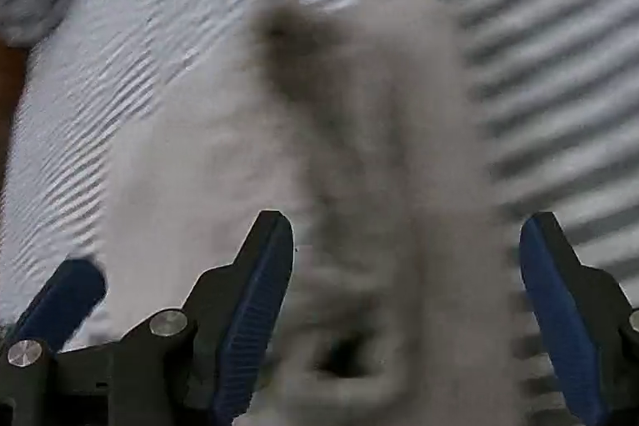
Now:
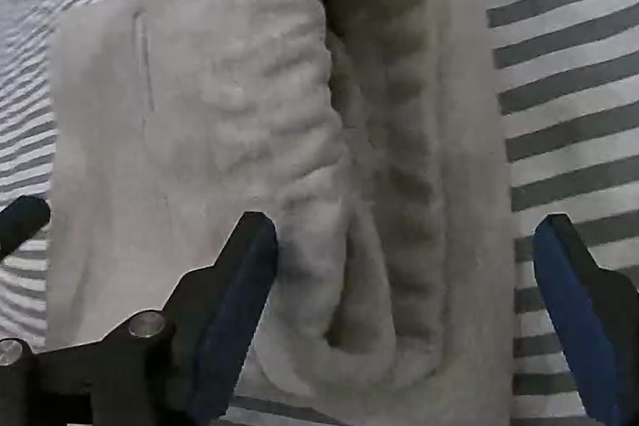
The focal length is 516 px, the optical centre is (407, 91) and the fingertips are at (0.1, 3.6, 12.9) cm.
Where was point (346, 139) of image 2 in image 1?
[344, 196]
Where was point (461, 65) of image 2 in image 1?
[450, 141]
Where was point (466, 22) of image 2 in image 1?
[454, 100]
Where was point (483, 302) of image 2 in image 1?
[492, 348]
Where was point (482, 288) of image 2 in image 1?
[489, 335]
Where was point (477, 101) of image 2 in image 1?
[467, 173]
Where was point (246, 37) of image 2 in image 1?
[264, 117]
